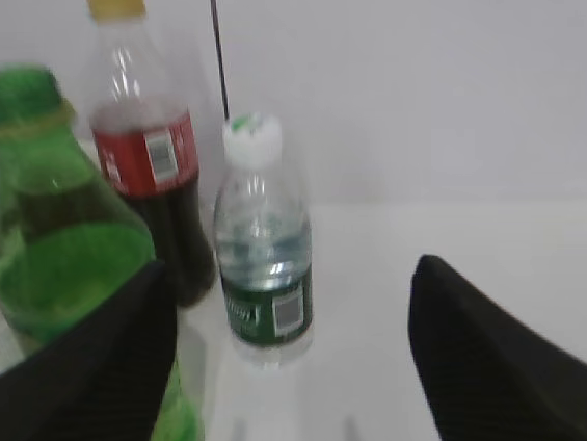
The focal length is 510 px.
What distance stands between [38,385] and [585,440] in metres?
0.070

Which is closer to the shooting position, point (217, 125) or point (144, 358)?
point (144, 358)

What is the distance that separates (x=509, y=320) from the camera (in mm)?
91

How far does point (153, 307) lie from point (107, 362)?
22 millimetres

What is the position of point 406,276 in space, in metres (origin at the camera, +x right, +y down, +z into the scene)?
(0.087, 0.042, 0.393)

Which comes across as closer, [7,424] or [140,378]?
[7,424]

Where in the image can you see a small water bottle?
(261, 250)

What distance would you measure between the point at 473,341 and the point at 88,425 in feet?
0.201

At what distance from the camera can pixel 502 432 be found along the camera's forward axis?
0.075 metres

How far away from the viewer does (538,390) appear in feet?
0.229

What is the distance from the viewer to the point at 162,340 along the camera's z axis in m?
0.113

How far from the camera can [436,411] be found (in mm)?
107

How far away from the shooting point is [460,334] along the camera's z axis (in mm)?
92

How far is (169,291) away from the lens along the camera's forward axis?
0.385 ft

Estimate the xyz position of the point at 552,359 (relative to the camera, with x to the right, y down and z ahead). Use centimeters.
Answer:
(3.9, 2.1, 7.9)

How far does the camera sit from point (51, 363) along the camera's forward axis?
0.262ft
